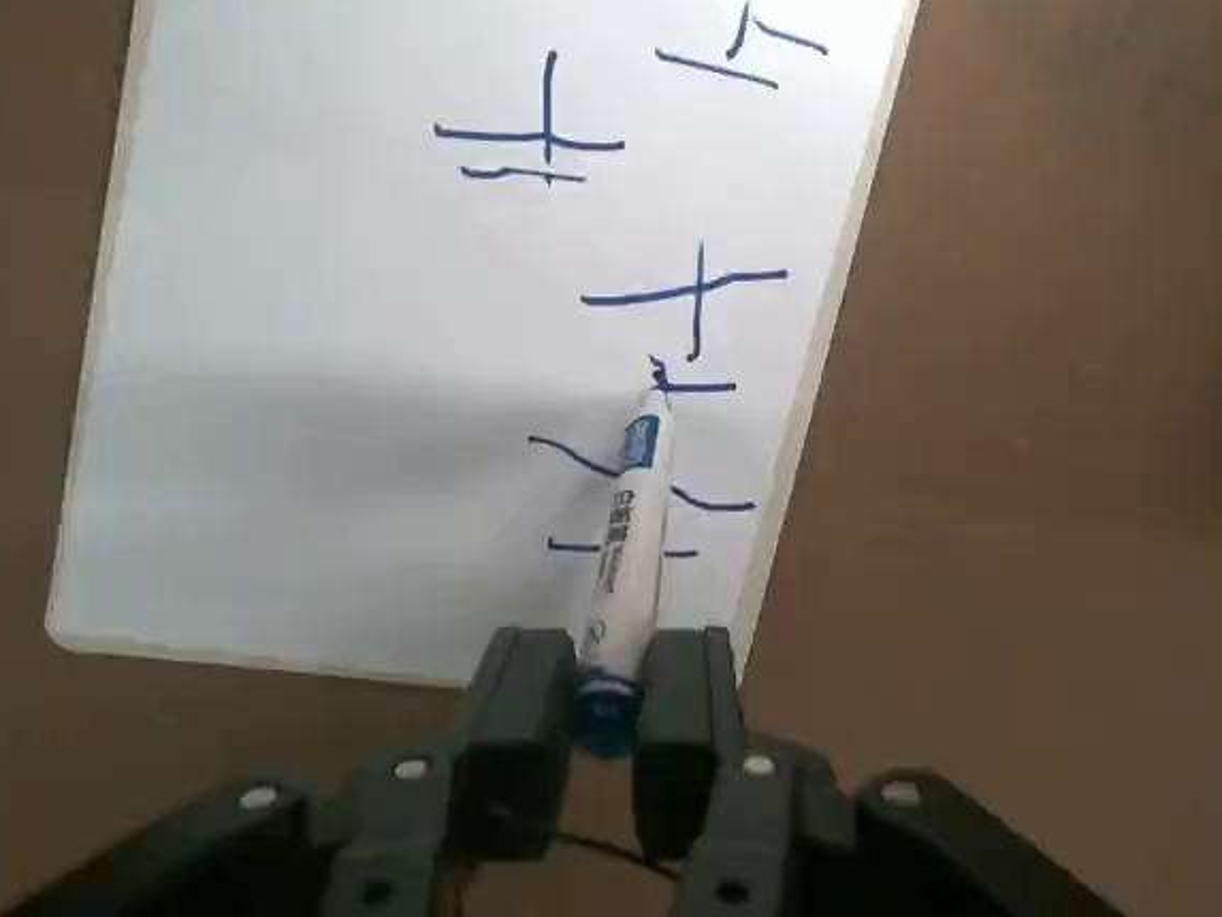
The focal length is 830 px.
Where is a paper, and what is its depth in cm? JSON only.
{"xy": [476, 169], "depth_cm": 24.6}
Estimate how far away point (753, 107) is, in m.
0.263
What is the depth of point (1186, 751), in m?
0.366
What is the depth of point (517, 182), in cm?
25.0
